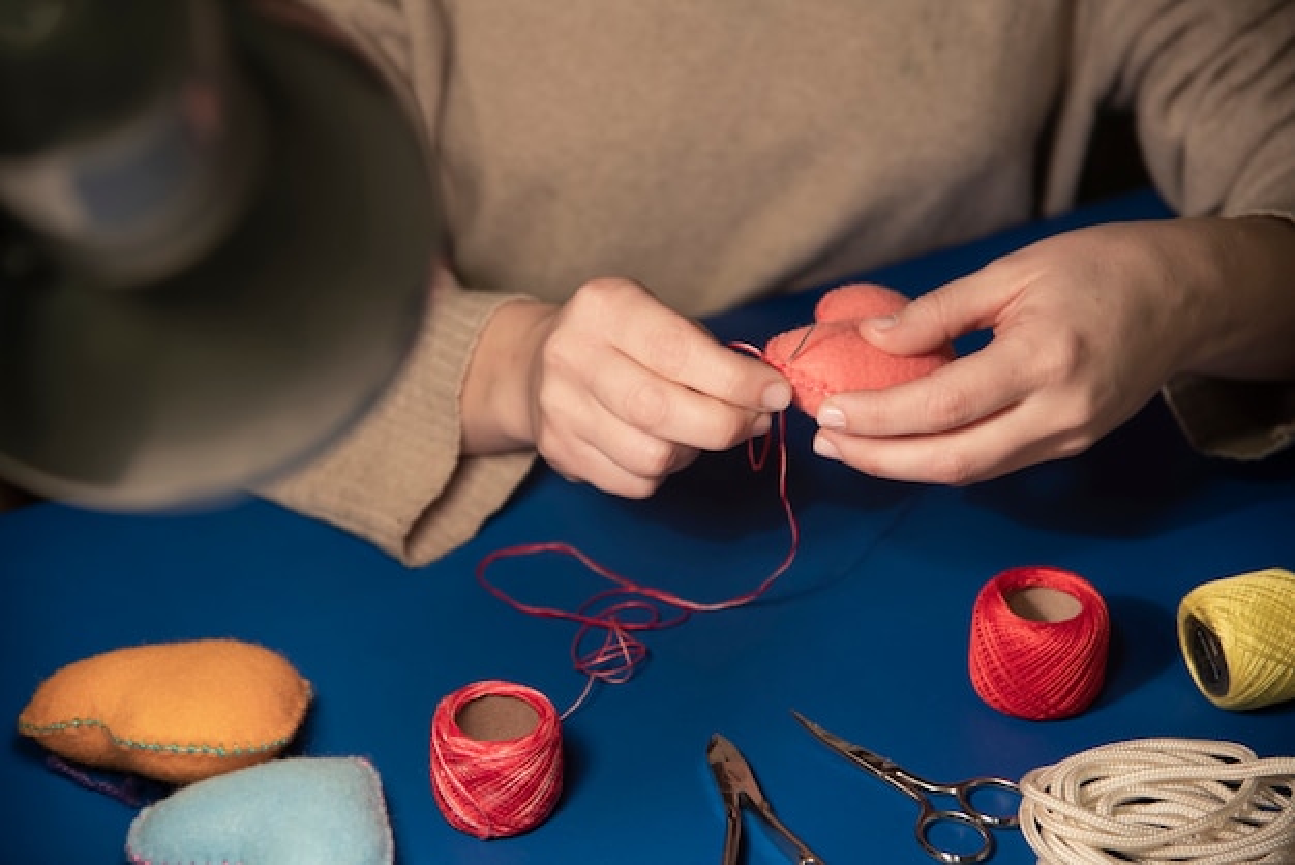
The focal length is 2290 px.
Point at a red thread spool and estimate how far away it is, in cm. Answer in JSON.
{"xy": [1039, 642], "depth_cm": 76.2}
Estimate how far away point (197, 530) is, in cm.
88.1
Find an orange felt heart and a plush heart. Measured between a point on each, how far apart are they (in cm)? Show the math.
Orange felt heart: pixel (845, 348), depth ≈ 80.2 cm
Plush heart: pixel (170, 708), depth ≈ 75.9 cm
Offset across the image ≈ 25.8 cm
Depth offset = 80.2 − 75.9 = 4.3 cm
Distance = √(offset across the image² + depth offset²) = √(25.8² + 4.3²) = 26.2 cm
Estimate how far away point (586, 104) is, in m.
0.950
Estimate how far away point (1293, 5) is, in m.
0.990
